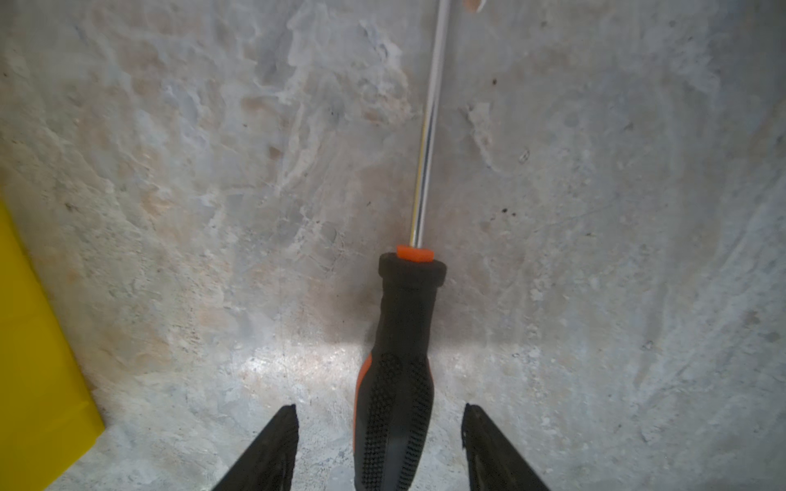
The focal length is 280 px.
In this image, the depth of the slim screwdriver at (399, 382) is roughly 4 inches.
